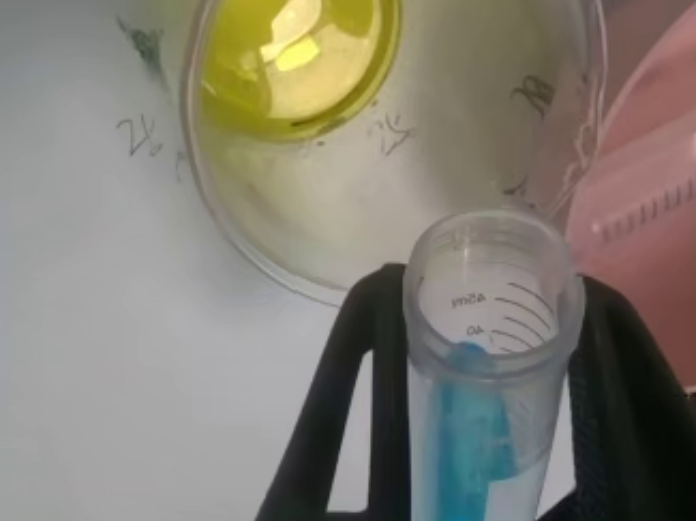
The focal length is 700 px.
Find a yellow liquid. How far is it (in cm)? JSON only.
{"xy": [300, 39], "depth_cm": 20.3}
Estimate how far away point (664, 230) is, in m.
0.276
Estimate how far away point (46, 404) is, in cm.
23.6
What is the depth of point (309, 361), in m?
0.271
